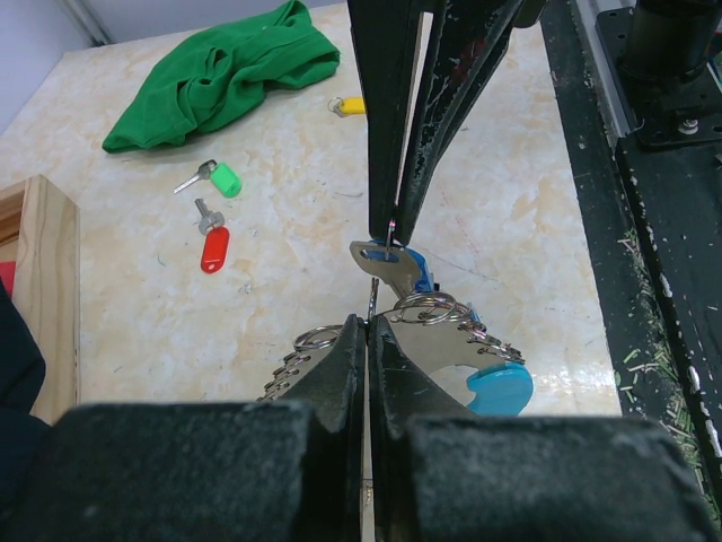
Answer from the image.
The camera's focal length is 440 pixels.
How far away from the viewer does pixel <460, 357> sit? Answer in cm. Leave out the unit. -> 16.8
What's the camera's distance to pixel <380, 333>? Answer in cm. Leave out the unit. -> 12.6
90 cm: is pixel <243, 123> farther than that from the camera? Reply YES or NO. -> NO
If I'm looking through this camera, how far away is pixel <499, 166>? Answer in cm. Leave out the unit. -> 37.9
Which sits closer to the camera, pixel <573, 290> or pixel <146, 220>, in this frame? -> pixel <573, 290>
